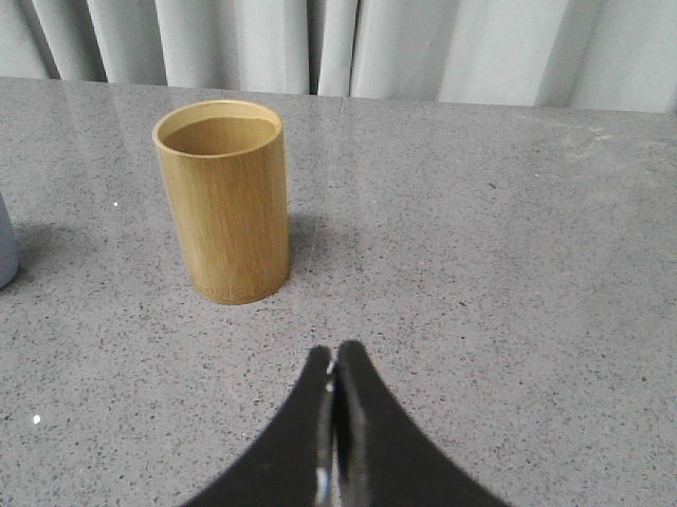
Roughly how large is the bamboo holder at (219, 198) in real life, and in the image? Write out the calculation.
True size ≈ 14.6 cm
Edge pixels: (216, 100), (228, 303)
Size in pixels = √((228 - 216)² + (303 - 100)²) = 203 px
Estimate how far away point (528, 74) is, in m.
0.647
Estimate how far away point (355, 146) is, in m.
0.580
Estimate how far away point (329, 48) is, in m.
0.644
